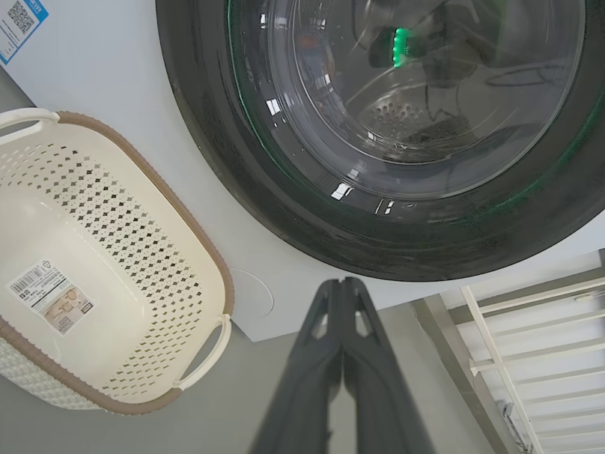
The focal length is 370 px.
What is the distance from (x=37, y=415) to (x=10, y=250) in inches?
6.82

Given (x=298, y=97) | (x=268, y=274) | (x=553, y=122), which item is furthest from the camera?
(x=268, y=274)

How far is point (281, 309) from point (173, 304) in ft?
0.497

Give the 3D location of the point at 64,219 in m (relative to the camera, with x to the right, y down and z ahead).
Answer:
(-0.287, -0.009, 0.476)

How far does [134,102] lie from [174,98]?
0.052m

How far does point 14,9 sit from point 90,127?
155mm

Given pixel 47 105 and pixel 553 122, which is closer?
pixel 553 122

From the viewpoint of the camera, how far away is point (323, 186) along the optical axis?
1.284 ft

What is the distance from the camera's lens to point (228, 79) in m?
0.350

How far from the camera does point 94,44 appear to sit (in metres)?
0.400

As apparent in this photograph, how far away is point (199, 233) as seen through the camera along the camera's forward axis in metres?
0.468

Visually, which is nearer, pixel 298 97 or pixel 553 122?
pixel 553 122

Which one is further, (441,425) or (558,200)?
(441,425)

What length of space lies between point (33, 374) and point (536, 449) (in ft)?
7.061

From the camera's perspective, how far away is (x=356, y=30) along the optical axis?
1.146ft

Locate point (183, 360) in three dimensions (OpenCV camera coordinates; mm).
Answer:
(-126, 144, 411)

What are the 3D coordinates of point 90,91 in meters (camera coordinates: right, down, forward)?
(-0.238, -0.153, 0.436)

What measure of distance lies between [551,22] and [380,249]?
26.1 cm

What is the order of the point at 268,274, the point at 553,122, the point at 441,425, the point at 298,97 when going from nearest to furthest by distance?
1. the point at 553,122
2. the point at 298,97
3. the point at 268,274
4. the point at 441,425

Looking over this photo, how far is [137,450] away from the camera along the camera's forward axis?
445 mm

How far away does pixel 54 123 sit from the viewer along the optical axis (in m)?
0.375

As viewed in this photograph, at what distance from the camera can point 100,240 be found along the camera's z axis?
494 mm

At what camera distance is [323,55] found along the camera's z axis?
1.214 feet
